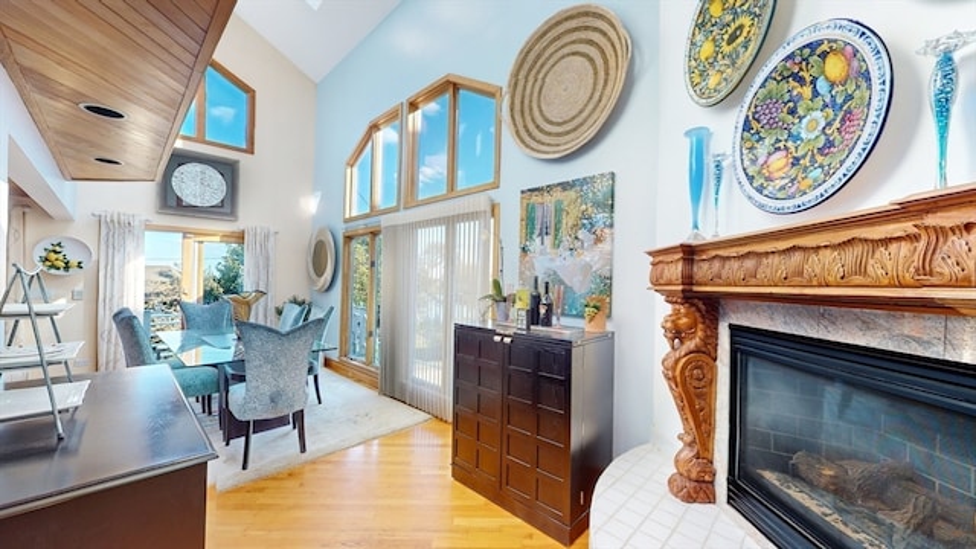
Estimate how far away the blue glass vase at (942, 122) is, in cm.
95.3
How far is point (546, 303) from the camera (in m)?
2.574
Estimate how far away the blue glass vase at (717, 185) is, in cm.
176.5
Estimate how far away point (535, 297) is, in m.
2.564
